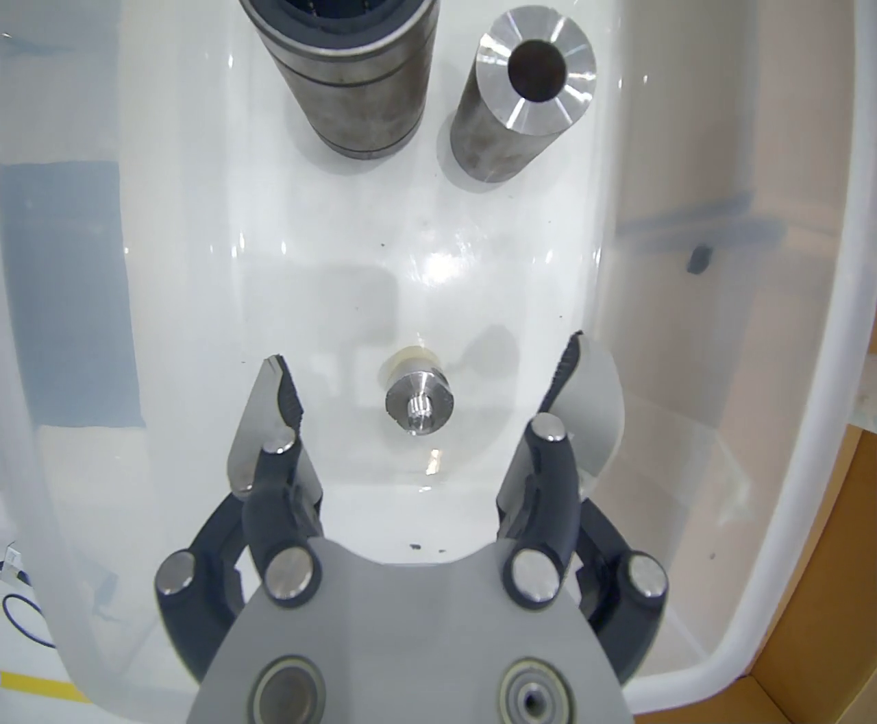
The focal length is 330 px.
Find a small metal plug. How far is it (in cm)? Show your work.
Location: (418, 406)
Endpoints: (394, 418), (442, 374)
Size in pixels = sqrt((442 - 394)^2 + (418 - 374)^2) = 65 px
Actual size ≈ 2.4 cm
Distance from the camera = focal length * actual size / size in pixels = 330 * 2.4 / 65 = 12.2 cm
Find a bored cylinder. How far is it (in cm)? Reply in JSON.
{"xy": [517, 95], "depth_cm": 9.5}
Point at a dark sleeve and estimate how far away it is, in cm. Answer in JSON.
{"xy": [356, 75], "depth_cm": 8.2}
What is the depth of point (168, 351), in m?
0.153
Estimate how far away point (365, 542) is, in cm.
18.6
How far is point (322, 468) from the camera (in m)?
0.174
